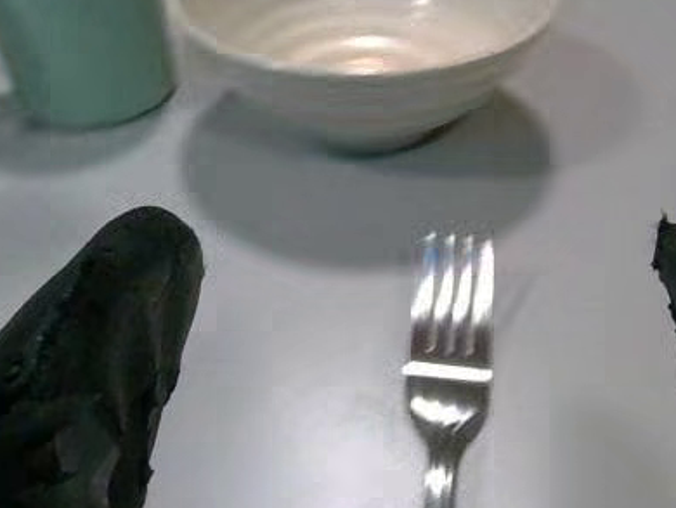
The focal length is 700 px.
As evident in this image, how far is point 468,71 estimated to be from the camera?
24.8cm

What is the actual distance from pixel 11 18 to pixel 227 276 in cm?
14.7

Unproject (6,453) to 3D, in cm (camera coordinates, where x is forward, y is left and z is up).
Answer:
(6.4, 2.8, -1.7)

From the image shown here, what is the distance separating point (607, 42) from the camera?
0.377 m

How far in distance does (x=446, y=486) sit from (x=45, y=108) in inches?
9.59

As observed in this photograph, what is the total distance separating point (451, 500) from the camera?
0.194 metres

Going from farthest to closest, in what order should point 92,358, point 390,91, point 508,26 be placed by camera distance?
1. point 508,26
2. point 390,91
3. point 92,358

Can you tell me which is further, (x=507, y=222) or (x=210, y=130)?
(x=210, y=130)

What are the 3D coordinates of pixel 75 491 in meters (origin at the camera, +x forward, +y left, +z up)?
(0.070, 0.025, -0.022)

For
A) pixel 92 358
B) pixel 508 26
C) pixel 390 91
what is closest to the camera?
pixel 92 358

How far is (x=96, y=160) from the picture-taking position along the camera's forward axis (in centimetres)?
32.2

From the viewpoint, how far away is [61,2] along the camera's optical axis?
29.1 cm

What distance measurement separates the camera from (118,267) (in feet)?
0.265

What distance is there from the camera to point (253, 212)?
289 millimetres

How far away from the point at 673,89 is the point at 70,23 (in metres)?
0.287

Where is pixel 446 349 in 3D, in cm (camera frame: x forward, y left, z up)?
(22.8, -3.5, -3.1)

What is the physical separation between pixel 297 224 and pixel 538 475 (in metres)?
0.133

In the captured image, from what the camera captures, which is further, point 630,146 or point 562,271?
point 630,146

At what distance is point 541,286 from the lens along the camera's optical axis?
0.247 metres

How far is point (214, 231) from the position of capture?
0.282 meters

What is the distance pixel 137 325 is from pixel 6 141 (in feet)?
0.968

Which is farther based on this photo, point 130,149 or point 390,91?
point 130,149

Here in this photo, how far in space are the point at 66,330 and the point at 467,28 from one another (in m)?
0.295
